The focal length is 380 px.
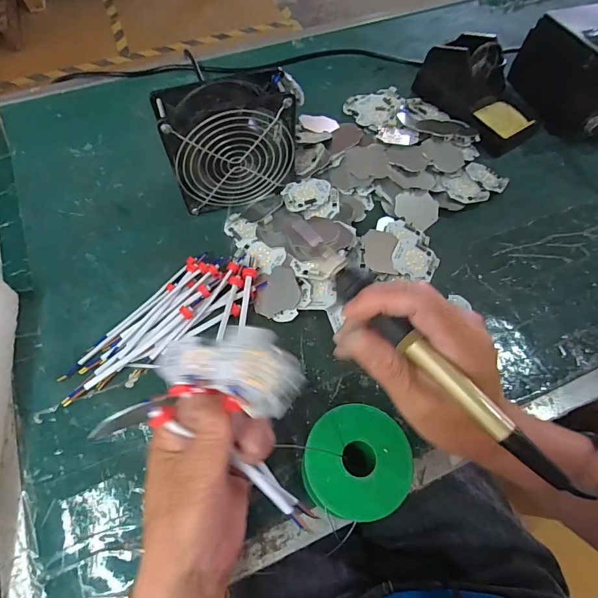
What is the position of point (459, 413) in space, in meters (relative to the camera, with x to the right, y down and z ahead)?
(0.081, 0.058, 0.190)

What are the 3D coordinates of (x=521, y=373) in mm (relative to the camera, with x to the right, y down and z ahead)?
(200, 67, 338)

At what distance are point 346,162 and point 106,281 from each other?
0.28m

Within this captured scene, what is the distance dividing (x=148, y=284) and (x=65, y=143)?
0.23 metres

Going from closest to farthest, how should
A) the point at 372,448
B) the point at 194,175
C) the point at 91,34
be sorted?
the point at 372,448 < the point at 194,175 < the point at 91,34

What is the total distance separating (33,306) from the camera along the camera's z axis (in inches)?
13.97

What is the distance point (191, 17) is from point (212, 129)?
2.04 metres

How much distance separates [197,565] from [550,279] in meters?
0.40

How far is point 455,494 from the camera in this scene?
409mm

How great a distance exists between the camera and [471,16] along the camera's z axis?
1.958 feet

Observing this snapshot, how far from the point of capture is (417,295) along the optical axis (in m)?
0.19

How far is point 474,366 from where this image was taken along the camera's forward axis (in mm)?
191

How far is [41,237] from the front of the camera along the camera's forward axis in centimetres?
38.8

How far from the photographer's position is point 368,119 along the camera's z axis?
46.1 centimetres

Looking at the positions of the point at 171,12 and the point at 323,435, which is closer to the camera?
the point at 323,435

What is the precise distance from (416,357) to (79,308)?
313 millimetres

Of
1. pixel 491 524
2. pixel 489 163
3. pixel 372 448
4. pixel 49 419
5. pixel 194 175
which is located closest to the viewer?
pixel 372 448

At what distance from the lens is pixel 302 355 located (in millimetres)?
340

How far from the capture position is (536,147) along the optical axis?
0.47m

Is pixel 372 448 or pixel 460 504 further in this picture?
pixel 460 504

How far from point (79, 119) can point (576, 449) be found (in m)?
0.59

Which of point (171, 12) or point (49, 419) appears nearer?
point (49, 419)

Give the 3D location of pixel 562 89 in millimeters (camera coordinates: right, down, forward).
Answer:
(312, -248, 445)
